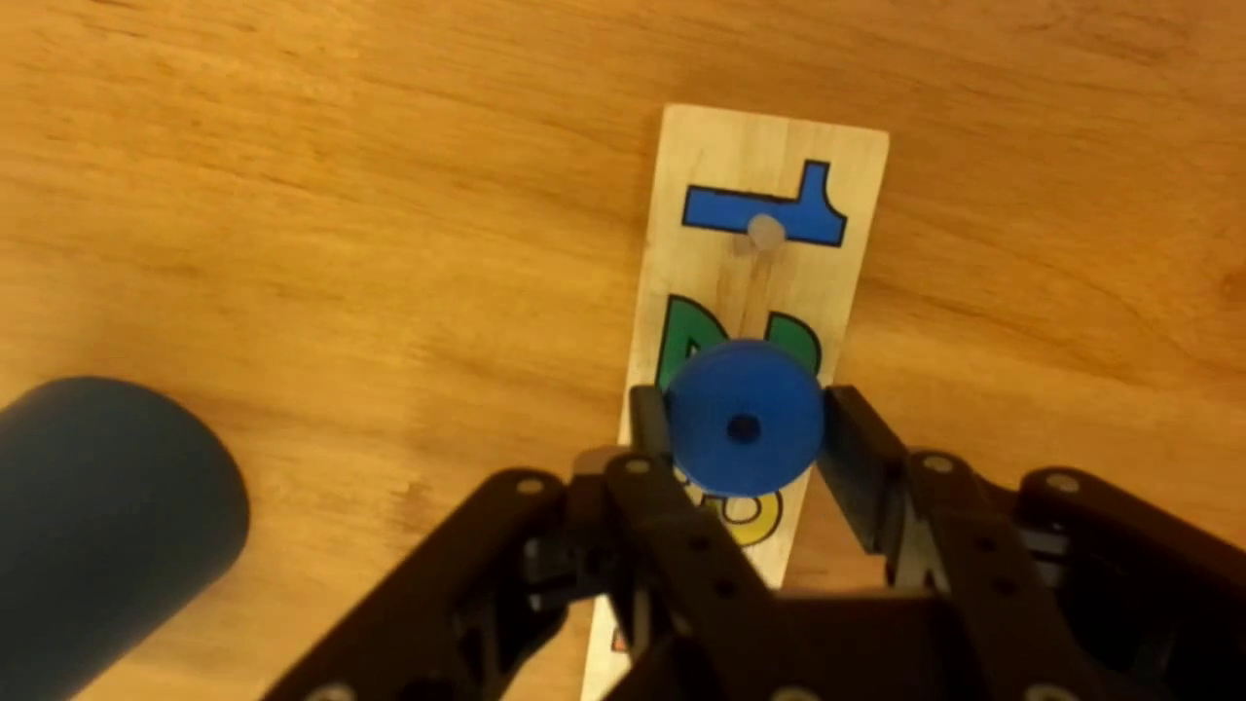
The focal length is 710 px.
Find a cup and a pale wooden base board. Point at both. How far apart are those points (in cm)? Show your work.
Cup: pixel (106, 526), depth ≈ 17.6 cm
Pale wooden base board: pixel (779, 160), depth ≈ 17.4 cm
Difference in the image plane ≈ 18.8 cm
Depth difference = 17.6 − 17.4 = 0.2 cm
Total distance = √(difference in the image plane² + depth difference²) = √(18.8² + 0.2²) = 18.8 cm
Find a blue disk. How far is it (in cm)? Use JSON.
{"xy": [746, 386], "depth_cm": 16.2}
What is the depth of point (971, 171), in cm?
17.8
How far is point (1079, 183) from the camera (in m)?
0.178
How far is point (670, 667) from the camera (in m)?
0.083
